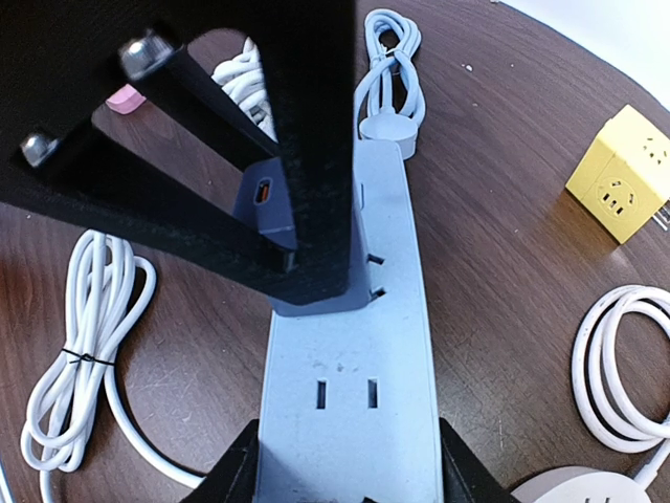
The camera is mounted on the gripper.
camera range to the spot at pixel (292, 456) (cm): 7
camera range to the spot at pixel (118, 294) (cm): 19
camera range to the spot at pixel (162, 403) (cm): 18
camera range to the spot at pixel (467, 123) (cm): 25
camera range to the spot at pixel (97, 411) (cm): 18
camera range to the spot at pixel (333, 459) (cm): 7
